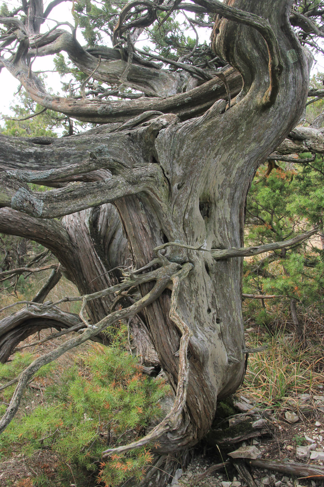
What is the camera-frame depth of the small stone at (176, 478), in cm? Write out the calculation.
Edge pixels: (180, 468), (172, 485)
Physical span parallel to the image plane ≈ 16.0 cm
Span in pixels = √((180 - 172)² + (485 - 468)²) = 19 px
Focal length ≈ 320 px
Distance from the camera = focal length × physical span / span in pixels = 320 × 16.0 / 19 = 269.5 cm
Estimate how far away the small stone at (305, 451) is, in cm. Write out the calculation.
Edge pixels: (295, 448), (315, 448)
Physical span parallel to the image plane ≈ 16.8 cm
Span in pixels = 315 - 295 = 20 px
Distance from the camera = focal length × physical span / span in pixels = 320 × 16.8 / 20 = 268.8 cm
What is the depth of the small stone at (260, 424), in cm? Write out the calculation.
Edge pixels: (252, 423), (266, 422)
Physical span parallel to the image plane ≈ 13.1 cm
Span in pixels = √((266 - 252)² + (423 - 422)²) = 14 px
Distance from the camera = focal length × physical span / span in pixels = 320 × 13.1 / 14 = 299.4 cm
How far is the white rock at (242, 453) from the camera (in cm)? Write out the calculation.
Edge pixels: (227, 453), (261, 453)
Physical span parallel to the image plane ≈ 29.4 cm
Span in pixels = 261 - 227 = 34 px
Distance from the camera = focal length × physical span / span in pixels = 320 × 29.4 / 34 = 276.7 cm
